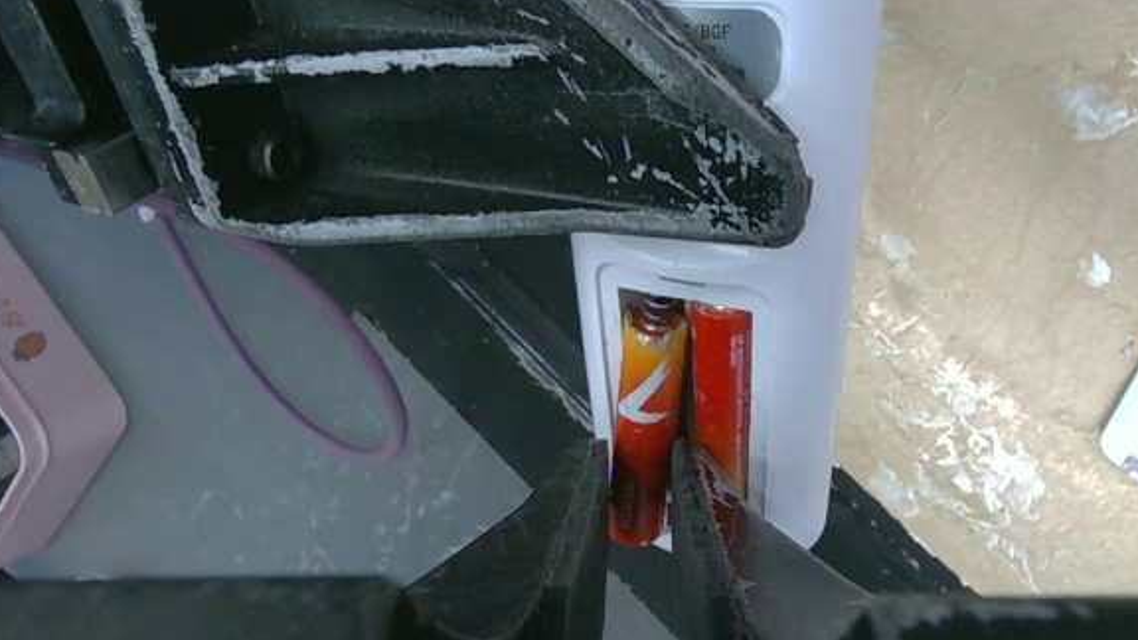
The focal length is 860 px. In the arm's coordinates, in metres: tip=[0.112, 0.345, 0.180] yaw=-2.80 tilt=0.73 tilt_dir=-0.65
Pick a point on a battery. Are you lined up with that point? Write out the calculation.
Battery: at (654, 319)
Going straight down, the gripper lands at: (639, 461)
Offset right in the image ~ 0.007 m
Offset up in the image ~ 0.027 m
Image right, in the arm's axes = (cos(yaw), sin(yaw)) = (cos(-2.80), sin(-2.80)) = (-0.942, -0.335)
Image up, in the arm's axes = (-sin(yaw), cos(yaw)) = (0.335, -0.942)
Move = offset right * image right + offset up * image up = 0.007 * (-0.942, -0.335) + 0.027 * (0.335, -0.942) = (0.002, -0.028) m
Target = tip + move = (0.112, 0.345) + (0.002, -0.028) = (0.114, 0.317) m
Length of the move = sqrt(0.002**2 + (-0.028)**2) = 0.028 m
Lined up (within 0.02 m)? 0.028 >= 0.02, so no
